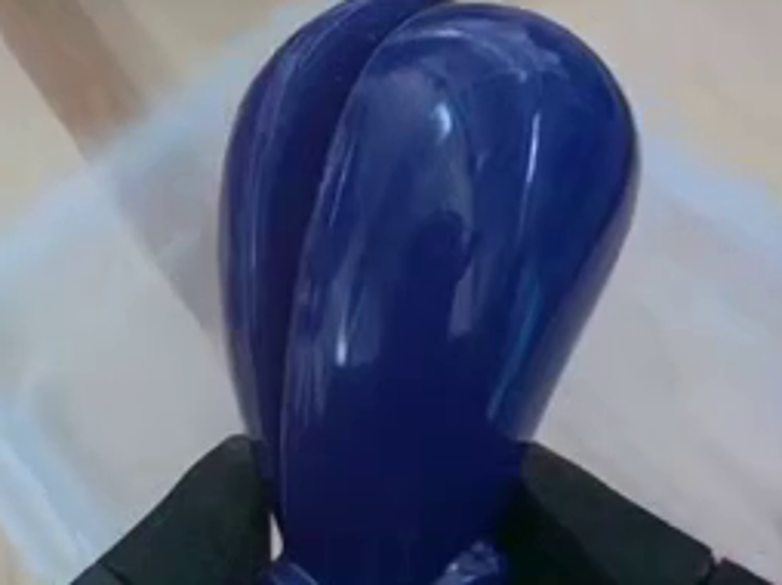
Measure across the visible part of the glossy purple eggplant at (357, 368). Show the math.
Real size ≈ 2.8 cm
Edges: (230, 324), (535, 430)
Apparent size = √((535 − 230)² + (430 − 324)²) = 323 px
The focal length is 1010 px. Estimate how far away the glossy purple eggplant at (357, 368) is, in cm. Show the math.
Depth = focal length × real size ÷ apparent size = 1010 × 2.8 ÷ 323 = 8.8 cm
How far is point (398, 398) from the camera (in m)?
0.081
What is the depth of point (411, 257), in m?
0.080
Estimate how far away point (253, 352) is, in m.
0.087
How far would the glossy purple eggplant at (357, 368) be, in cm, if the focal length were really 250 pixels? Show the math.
Depth = focal length × real size ÷ apparent size = 250 × 2.8 ÷ 323 = 2.2 cm
